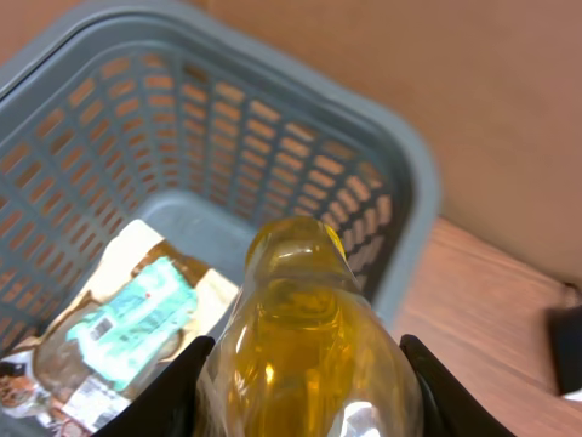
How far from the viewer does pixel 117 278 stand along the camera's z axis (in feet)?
1.431

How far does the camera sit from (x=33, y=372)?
0.375m

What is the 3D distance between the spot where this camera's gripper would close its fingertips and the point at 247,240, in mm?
414

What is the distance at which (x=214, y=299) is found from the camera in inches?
18.15

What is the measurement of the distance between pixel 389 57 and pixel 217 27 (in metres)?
0.235

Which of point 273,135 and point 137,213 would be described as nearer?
point 273,135

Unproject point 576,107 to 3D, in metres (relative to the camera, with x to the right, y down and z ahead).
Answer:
(0.291, -0.113, 0.395)

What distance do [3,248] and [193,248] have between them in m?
0.207

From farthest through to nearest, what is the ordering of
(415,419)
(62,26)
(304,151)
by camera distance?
(304,151) → (62,26) → (415,419)

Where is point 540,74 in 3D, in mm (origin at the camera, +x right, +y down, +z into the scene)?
(250, -144, 390)

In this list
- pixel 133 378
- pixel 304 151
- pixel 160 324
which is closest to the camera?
pixel 304 151

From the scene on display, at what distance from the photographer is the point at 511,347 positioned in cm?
54.5

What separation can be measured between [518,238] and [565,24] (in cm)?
32.4

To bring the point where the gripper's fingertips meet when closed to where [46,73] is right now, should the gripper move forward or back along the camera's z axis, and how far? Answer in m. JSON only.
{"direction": "forward", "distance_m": 0.178}

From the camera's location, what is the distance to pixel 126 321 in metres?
0.396

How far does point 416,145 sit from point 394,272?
103 millimetres

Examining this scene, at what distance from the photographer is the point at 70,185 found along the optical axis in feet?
1.148

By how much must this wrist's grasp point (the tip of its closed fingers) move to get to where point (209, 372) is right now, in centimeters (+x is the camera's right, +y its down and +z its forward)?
(-1.6, -0.3, -1.6)

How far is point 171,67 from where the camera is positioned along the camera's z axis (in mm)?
343

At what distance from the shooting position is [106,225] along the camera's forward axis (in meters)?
0.436

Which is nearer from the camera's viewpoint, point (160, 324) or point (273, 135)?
point (273, 135)

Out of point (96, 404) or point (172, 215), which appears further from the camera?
point (172, 215)

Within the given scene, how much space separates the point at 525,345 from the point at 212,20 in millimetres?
571

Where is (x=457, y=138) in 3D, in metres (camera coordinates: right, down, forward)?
(0.213, -0.102, 0.500)

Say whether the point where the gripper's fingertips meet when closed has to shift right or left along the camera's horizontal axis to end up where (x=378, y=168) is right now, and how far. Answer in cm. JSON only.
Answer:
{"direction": "right", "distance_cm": 7.1}

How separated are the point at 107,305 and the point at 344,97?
0.303 m

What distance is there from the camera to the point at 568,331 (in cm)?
52.0
